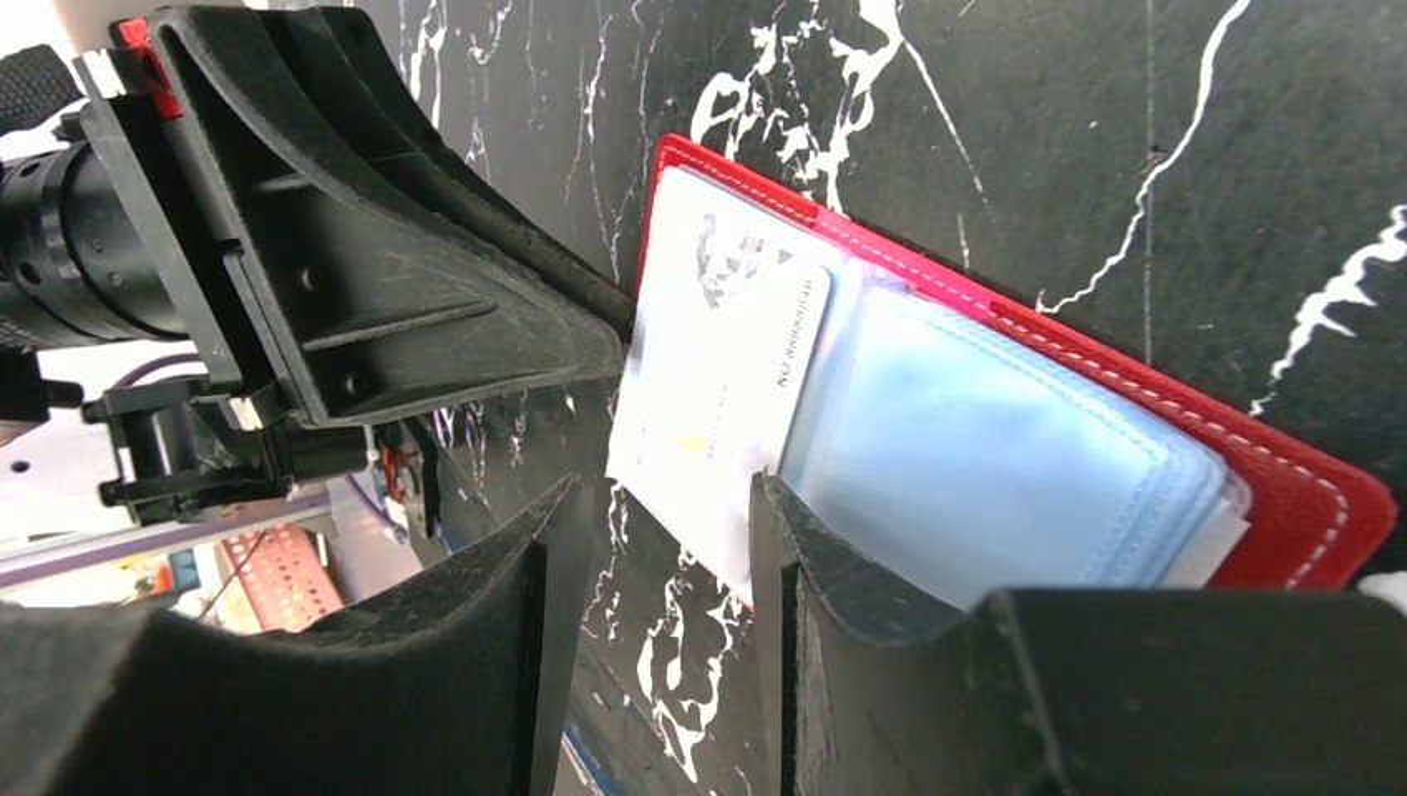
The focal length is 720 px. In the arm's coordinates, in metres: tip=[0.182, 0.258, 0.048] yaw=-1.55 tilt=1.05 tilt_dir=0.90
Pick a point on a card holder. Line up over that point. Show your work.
Card holder: at (1321, 514)
Where the gripper would land: (764, 462)
Gap right in the picture ≈ 0.096 m
Gap up in the picture ≈ 0.019 m, ignoring height (the point only appears below the landing spot because of the viewpoint)
Picture right, in the arm's axes = (cos(yaw), sin(yaw)) = (cos(-1.55), sin(-1.55)) = (0.021, -1.000)
Picture up, in the arm's axes = (-sin(yaw), cos(yaw)) = (1.000, 0.021)
Move = gap right × picture right + gap up × picture up = 0.096 × (0.021, -1.000) + 0.019 × (1.000, 0.021) = (0.021, -0.096) m
Target = tip + move = (0.182, 0.258) + (0.021, -0.096) = (0.203, 0.162) m
Distance to move = √(0.021² + (-0.096)²) = 0.098 m
Lined up before the move (within 0.02 m)? 0.098 ≥ 0.02, so no
